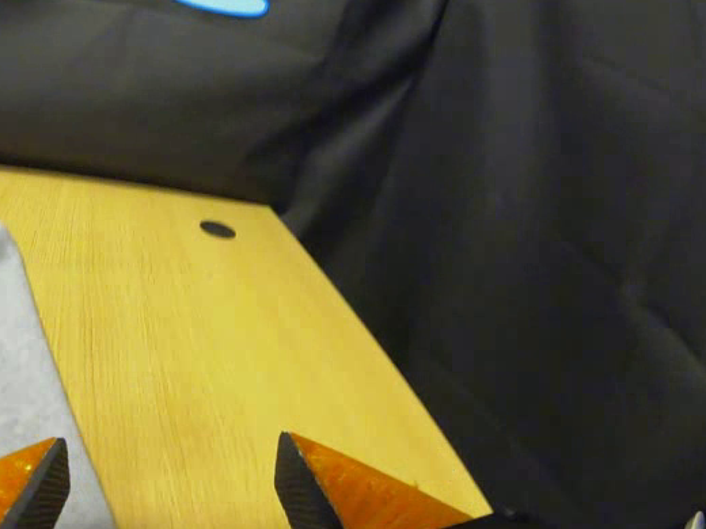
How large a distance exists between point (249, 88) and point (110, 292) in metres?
0.491

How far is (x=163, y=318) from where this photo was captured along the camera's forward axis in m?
0.362

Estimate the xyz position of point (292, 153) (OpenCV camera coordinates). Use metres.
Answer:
(-0.102, -0.230, 0.783)

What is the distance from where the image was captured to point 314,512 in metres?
0.101

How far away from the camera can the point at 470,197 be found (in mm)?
785

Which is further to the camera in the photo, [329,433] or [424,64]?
[424,64]

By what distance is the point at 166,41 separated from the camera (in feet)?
1.837

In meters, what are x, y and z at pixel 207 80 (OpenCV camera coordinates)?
(-0.213, -0.343, 0.627)

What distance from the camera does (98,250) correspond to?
0.407 meters

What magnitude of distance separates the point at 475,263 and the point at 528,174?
20.0 cm

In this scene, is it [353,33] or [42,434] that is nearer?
[42,434]

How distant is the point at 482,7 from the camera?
0.777m

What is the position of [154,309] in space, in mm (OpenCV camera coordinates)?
(-178, 48, 364)

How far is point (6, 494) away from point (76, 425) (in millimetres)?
174

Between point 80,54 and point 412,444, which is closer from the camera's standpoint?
point 412,444

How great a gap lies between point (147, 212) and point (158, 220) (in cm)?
2.8

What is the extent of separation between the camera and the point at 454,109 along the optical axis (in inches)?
32.31

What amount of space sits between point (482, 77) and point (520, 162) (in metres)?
0.215

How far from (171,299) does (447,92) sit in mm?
728

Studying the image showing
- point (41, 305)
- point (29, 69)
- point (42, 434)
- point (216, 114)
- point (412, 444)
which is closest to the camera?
point (42, 434)

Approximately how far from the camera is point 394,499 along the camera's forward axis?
106 mm

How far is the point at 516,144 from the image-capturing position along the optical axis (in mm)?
732

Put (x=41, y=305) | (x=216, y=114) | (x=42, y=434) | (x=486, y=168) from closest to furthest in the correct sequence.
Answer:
1. (x=42, y=434)
2. (x=41, y=305)
3. (x=216, y=114)
4. (x=486, y=168)
